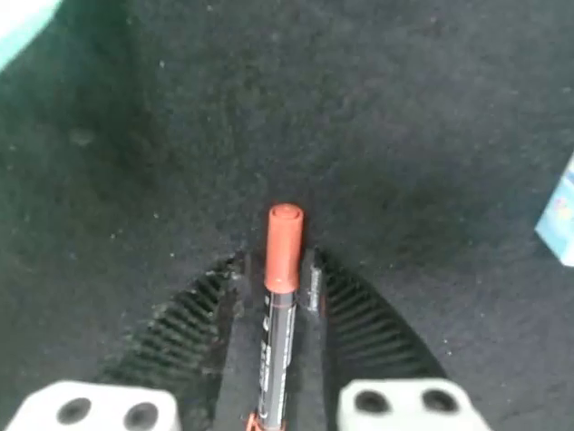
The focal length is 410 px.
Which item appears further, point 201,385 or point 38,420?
point 201,385

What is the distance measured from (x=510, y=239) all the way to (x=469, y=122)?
0.146ft

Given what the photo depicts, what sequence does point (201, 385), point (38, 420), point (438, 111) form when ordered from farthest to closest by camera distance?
point (438, 111)
point (201, 385)
point (38, 420)

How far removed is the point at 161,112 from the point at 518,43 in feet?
0.328

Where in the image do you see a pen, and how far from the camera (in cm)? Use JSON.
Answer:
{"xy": [281, 249], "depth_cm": 13.9}

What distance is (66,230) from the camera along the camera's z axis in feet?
0.486

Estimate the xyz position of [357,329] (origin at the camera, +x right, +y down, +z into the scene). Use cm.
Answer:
(1.7, 2.7, 9.9)

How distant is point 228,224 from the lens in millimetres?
142

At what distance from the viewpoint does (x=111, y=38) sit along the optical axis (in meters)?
0.114

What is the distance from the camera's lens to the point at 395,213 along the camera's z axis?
0.135 metres

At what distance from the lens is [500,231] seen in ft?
0.445

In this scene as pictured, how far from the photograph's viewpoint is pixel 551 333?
0.514 feet

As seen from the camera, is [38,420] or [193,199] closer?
[38,420]

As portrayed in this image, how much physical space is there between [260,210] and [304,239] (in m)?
0.018

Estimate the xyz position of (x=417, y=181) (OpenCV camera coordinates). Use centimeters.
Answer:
(4.1, -1.1, 12.9)

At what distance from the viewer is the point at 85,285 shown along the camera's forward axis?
0.529 feet

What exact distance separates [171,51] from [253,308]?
9.3 centimetres

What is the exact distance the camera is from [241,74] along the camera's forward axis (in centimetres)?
11.6
